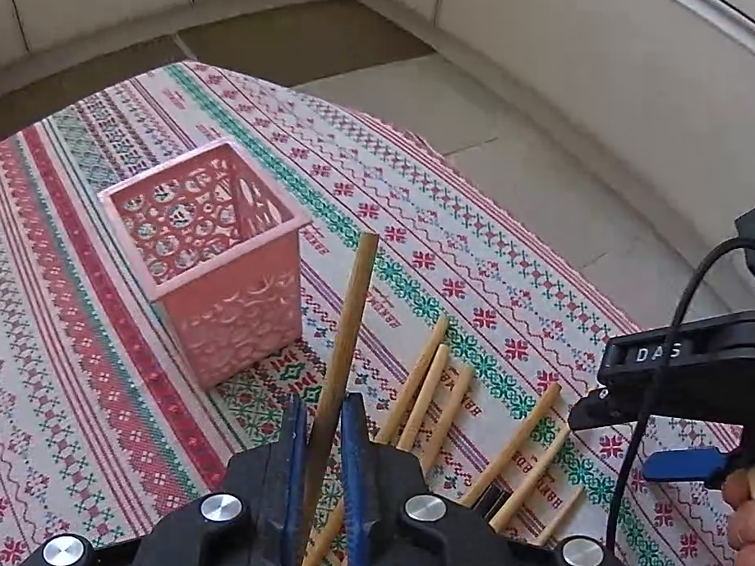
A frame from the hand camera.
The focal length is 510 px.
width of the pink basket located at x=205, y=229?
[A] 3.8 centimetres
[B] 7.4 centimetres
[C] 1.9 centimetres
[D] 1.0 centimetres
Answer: B
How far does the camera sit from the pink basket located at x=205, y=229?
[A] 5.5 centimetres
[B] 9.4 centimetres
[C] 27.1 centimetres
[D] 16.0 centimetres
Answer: C
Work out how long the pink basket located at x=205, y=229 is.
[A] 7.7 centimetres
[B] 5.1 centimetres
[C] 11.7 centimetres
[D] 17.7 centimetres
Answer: C
